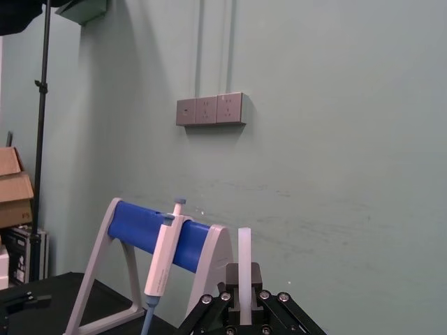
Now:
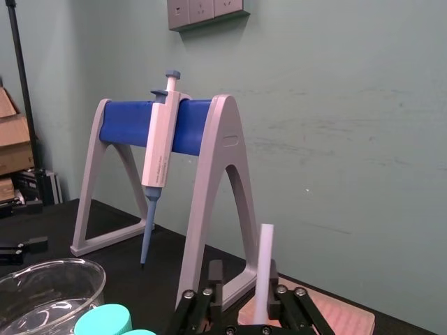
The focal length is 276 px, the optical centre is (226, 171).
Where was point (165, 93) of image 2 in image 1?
[172, 218]
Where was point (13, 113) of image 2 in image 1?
[18, 171]
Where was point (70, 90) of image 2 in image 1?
[77, 156]
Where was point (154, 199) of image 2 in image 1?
[153, 306]
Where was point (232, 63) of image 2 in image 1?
[228, 160]
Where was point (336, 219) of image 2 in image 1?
[315, 314]
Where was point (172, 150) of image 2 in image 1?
[173, 262]
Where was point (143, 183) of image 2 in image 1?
[145, 292]
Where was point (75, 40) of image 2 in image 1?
[90, 116]
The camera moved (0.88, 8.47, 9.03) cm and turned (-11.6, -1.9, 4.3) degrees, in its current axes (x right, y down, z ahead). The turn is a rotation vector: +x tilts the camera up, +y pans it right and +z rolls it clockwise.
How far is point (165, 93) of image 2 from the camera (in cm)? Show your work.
Match in image 1: (172, 218)
Lens distortion: small
With the camera's turn undone = (172, 218) rotated by (11.6, 1.9, -4.3) degrees = (184, 165)
Parallax in y = 165 - 93 = 72 px
Pixels from centre = 165 - 171 = -6 px
Depth = (focal length * move down - pixels from centre * move ahead) / parallax = (276 * 8.47 - (-6) * 9.03) / 72 = (2337.72 - (-54.18)) / 72 = 2391.9 / 72 = 33.2 cm
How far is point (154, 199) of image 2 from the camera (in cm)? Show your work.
Match in image 1: (153, 306)
Lens distortion: small
With the camera's turn undone = (153, 306) rotated by (11.6, 1.9, -4.3) degrees = (175, 246)
Parallax in y = 246 - 199 = 47 px
Pixels from centre = 246 - 171 = 75 px
Depth = (focal length * move down - pixels from centre * move ahead) / parallax = (276 * 8.47 - 75 * 9.03) / 47 = (2337.72 - 677.25) / 47 = 1660.47 / 47 = 35.3 cm
